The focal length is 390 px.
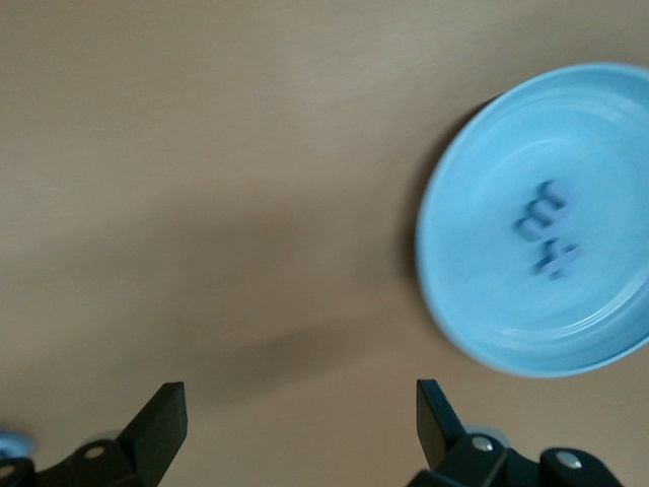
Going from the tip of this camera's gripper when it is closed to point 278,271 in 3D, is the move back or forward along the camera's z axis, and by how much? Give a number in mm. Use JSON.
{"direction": "forward", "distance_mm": 96}

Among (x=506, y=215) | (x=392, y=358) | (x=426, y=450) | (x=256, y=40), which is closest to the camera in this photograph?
(x=426, y=450)

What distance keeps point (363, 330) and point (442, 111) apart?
154mm

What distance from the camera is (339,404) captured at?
0.287 meters

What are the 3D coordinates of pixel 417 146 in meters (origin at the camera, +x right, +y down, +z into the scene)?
(0.057, -0.062, 0.248)

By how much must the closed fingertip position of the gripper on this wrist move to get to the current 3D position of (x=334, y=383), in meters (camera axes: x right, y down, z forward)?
(0.016, 0.040, 0.119)

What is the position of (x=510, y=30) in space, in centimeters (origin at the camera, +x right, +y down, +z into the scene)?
(11.2, -13.0, 23.6)

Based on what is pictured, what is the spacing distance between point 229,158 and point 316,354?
14.5 cm

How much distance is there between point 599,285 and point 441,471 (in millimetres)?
249

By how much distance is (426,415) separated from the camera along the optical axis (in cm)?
13.0

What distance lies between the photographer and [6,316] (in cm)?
25.3

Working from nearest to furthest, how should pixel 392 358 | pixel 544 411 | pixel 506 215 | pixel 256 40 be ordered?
pixel 256 40 → pixel 506 215 → pixel 392 358 → pixel 544 411

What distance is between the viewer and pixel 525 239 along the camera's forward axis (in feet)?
0.863

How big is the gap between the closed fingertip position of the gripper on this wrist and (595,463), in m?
0.103

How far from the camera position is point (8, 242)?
242 millimetres

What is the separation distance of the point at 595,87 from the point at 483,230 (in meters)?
0.106

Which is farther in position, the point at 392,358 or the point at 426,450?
the point at 392,358

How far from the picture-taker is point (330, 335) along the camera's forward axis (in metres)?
0.273

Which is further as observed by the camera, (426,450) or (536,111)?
(536,111)

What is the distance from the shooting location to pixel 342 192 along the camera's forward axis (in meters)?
0.251

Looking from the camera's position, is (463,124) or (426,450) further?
(463,124)

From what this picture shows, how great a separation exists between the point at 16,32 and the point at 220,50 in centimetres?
11.1

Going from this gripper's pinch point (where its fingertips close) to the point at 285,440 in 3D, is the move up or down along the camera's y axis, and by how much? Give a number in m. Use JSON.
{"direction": "down", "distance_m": 0.086}

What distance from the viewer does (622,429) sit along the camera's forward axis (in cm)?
31.1

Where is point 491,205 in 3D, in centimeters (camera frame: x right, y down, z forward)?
(10.8, -2.6, 25.6)

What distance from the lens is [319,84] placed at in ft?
0.772

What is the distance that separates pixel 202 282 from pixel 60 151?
115mm
